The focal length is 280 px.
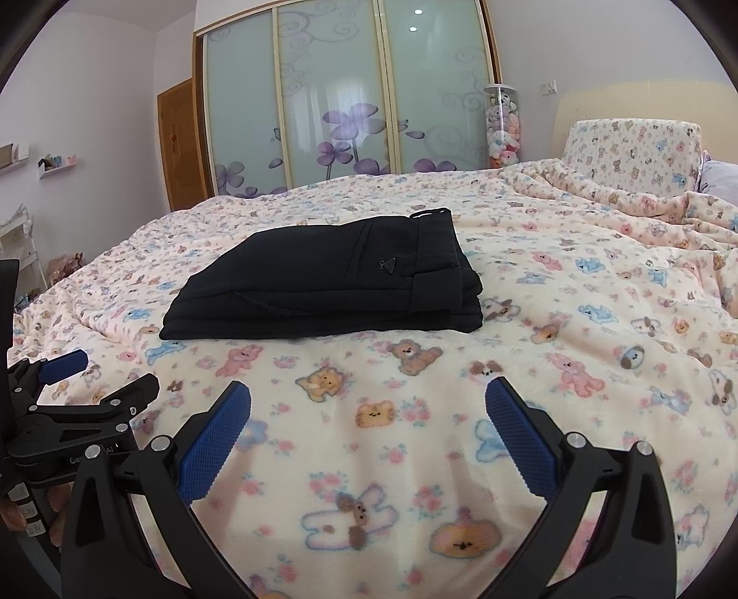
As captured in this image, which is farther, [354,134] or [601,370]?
[354,134]

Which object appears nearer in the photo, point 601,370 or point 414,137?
point 601,370

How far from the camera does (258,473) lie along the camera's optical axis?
0.388 feet

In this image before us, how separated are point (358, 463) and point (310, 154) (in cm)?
228.4

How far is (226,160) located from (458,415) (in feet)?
8.45

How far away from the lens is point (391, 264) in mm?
282

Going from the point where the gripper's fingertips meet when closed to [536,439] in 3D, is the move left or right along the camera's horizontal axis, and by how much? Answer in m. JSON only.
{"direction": "right", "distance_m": 0.047}

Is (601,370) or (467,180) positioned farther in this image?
(467,180)

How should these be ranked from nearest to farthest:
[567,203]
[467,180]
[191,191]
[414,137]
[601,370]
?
[601,370], [567,203], [467,180], [414,137], [191,191]

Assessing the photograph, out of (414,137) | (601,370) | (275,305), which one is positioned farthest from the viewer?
(414,137)

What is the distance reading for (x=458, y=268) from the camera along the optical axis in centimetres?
23.6

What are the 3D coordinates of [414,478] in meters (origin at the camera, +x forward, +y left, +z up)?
(0.115, -0.022, -0.085)

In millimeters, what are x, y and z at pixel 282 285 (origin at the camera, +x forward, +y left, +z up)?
(246, 77, 11)

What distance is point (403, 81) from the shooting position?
1.71m

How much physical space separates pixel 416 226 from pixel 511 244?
16.4 centimetres

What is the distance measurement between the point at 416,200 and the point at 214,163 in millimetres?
2158

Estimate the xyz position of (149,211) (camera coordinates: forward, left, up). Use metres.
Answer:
(2.355, 2.440, 0.970)

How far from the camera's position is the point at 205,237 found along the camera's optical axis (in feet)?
2.24

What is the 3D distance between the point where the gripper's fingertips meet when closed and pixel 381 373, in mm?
57

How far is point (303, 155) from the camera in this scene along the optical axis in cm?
200.8

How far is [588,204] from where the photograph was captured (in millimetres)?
574

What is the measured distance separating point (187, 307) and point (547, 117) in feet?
6.38

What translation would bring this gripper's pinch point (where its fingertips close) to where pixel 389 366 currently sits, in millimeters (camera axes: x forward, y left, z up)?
(60, -13, -10)

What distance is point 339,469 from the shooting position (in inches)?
4.86

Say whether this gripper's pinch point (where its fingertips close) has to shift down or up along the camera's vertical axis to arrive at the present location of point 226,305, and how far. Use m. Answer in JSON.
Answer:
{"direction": "up", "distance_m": 0.030}

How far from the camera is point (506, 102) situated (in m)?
1.49

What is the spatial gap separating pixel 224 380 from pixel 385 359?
0.401ft
